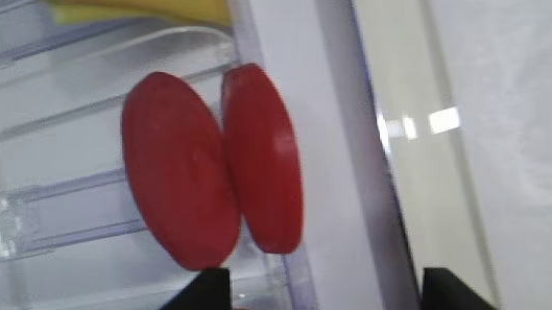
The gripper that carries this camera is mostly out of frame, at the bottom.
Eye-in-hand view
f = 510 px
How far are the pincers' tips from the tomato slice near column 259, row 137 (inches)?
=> 3.4
